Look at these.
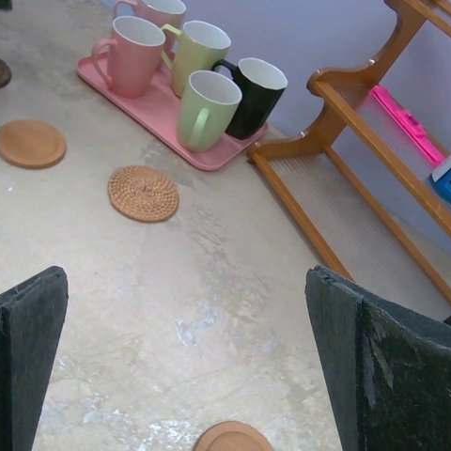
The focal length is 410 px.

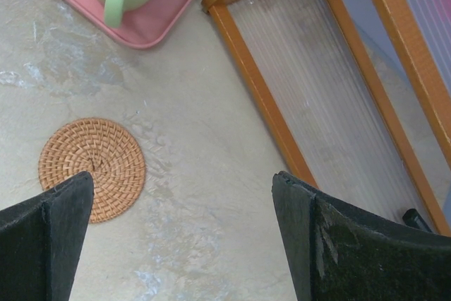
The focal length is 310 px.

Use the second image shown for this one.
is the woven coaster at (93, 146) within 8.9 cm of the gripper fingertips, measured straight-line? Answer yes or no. no
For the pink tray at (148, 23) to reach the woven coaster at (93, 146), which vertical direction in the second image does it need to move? down
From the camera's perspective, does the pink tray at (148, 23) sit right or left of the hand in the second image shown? left
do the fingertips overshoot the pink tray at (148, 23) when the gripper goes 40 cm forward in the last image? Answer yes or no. yes
